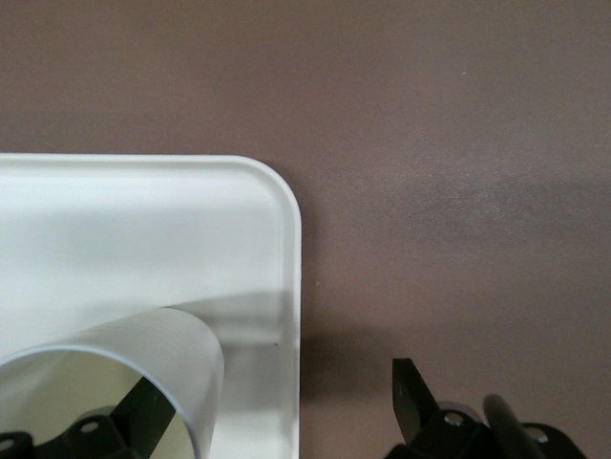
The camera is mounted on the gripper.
Prompt: Current distance from fingertips to the tray at (111, 236)? Use m.
Response: 0.108 m

